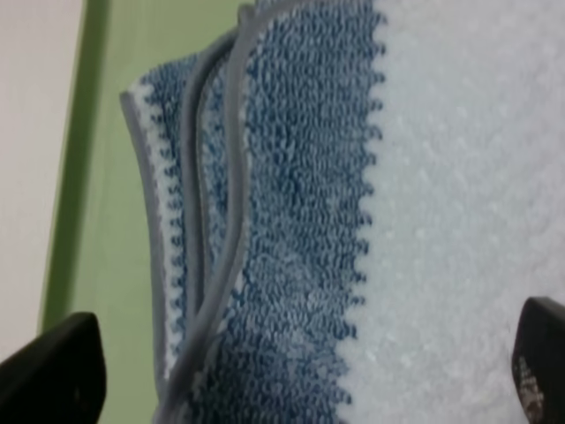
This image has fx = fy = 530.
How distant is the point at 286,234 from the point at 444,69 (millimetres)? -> Roughly 64 millimetres.
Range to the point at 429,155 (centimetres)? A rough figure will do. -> Estimated at 15 centimetres.
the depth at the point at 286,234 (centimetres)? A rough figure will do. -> Approximately 16 centimetres.
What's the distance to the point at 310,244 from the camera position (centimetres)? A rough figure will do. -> Depth: 15 centimetres.
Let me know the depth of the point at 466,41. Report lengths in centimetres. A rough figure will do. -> Its depth is about 15 centimetres.
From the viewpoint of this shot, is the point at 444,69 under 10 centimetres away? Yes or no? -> no
